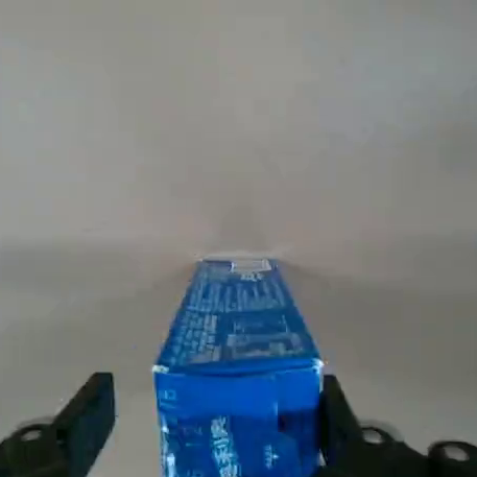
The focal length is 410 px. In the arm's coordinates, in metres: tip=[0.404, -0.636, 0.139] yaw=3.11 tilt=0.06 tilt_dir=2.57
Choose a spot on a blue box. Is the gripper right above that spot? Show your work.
Blue box: at (237, 371)
Going straight down, the gripper lands at: (216, 385)
Offset right in the picture: about 0.007 m
Offset up in the picture: about 0.021 m
Picture right, in the arm's axes = (cos(yaw), sin(yaw)) = (cos(3.11), sin(3.11)) = (-1.000, 0.032)
Picture up, in the arm's axes = (-sin(yaw), cos(yaw)) = (-0.032, -1.000)
Move = offset right * picture right + offset up * picture up = 0.007 * (-1.000, 0.032) + 0.021 * (-0.032, -1.000) = (-0.008, -0.021) m
New position = tip + move = (0.404, -0.636) + (-0.008, -0.021) = (0.396, -0.657) m
Length of the move = sqrt((-0.008)^2 + (-0.021)^2) = 0.022 m
Lined up (within 0.02 m)? 0.022 >= 0.02, so no
